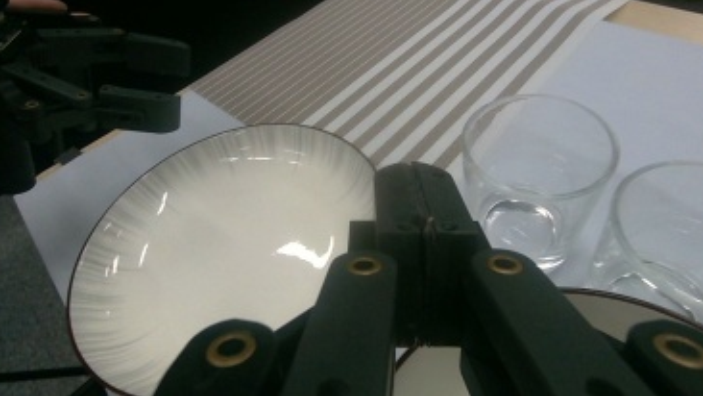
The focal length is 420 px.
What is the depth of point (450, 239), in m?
0.078
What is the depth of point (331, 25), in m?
0.486
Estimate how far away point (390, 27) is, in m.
0.464
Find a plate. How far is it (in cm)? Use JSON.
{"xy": [216, 239], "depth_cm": 28.5}
